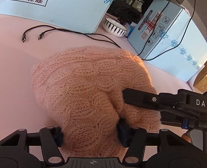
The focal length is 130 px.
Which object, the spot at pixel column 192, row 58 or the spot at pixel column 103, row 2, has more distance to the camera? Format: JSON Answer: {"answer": "spot at pixel column 192, row 58"}
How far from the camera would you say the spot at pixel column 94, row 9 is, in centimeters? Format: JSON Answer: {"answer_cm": 34.0}
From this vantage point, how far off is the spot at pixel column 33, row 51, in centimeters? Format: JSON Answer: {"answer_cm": 22.4}
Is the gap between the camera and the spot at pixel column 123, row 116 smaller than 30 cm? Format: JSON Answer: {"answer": true}
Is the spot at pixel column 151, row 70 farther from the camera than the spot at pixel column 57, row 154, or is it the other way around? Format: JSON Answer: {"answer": "spot at pixel column 151, row 70"}
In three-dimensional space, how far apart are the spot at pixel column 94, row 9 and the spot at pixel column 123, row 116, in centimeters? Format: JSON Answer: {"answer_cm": 32.6}
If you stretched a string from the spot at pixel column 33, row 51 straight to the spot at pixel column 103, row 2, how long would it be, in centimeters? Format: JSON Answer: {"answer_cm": 24.3}
